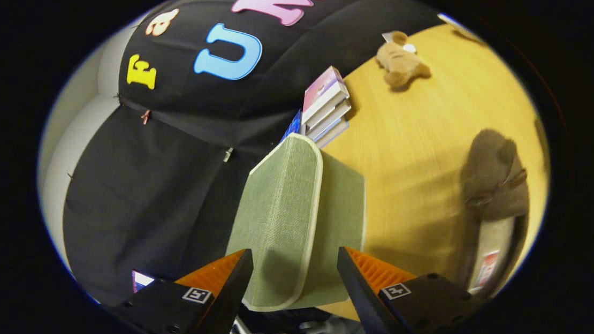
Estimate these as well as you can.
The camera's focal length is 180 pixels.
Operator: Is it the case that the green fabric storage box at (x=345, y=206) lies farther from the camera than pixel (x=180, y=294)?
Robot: Yes.
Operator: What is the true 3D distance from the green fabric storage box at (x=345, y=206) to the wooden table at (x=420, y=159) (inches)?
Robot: 6.1 in.
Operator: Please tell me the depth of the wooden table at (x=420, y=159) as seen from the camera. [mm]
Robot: 235 mm.
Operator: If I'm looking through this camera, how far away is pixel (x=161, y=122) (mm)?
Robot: 935 mm.
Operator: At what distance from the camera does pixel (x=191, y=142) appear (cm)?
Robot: 100.9 cm.
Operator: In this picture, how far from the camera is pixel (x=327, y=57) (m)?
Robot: 0.579 m.
